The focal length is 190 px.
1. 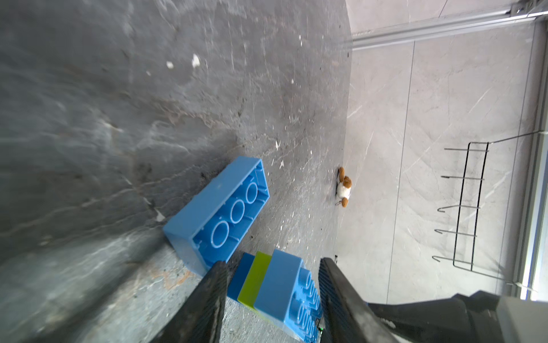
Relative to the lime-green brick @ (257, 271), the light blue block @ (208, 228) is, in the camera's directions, 2.1 cm left, 4.1 cm up and 4.0 cm back.
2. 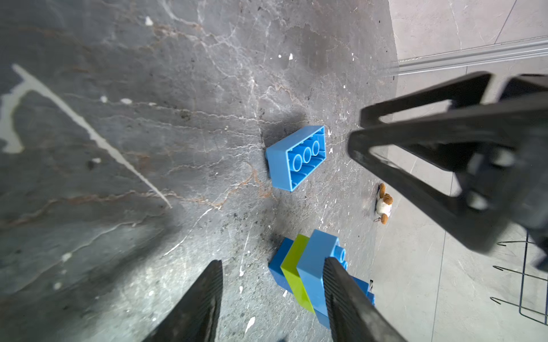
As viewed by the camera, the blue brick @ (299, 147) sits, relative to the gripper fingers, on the right.
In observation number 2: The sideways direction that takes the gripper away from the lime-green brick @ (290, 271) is left.
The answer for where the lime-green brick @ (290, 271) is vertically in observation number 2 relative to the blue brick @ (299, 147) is down.
